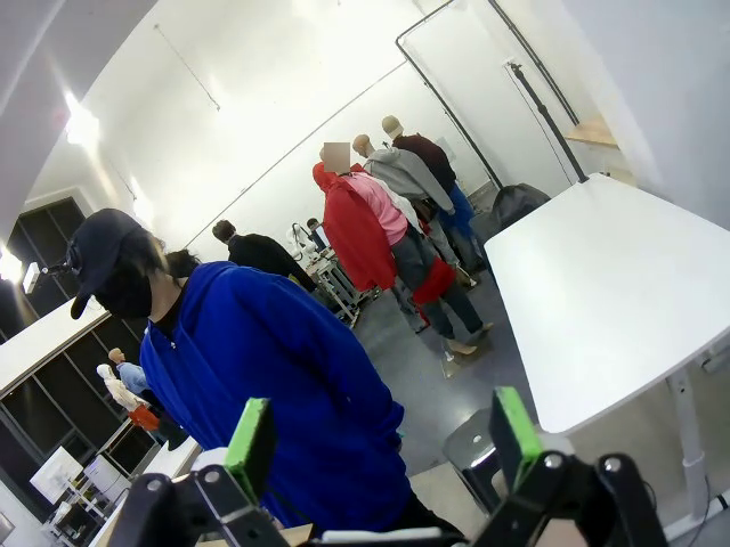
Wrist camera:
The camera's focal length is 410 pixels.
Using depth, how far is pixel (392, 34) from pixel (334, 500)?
approximately 5.60 metres
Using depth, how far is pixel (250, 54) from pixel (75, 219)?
approximately 4.62 metres
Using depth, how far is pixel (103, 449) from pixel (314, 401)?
approximately 6.74 metres
